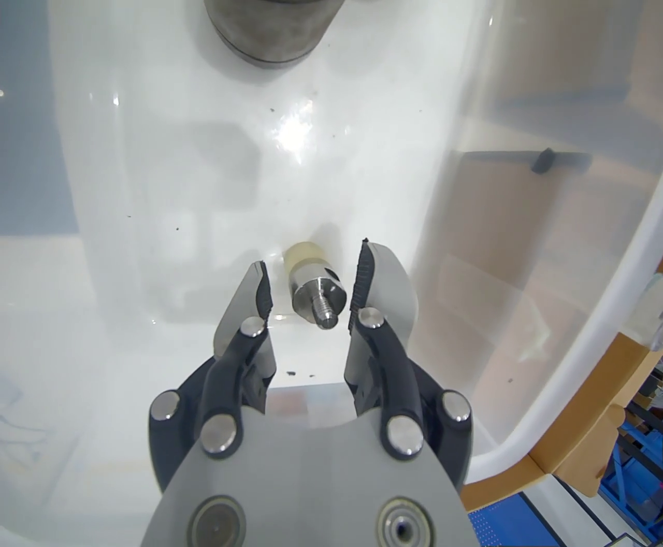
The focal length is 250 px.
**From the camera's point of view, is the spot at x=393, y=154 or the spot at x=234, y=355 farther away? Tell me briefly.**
I think the spot at x=393, y=154.

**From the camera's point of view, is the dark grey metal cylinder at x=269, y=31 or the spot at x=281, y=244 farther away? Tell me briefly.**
I think the spot at x=281, y=244.

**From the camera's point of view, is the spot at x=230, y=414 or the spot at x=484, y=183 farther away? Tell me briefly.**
I think the spot at x=484, y=183.

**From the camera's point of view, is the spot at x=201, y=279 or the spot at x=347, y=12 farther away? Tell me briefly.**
I think the spot at x=201, y=279.

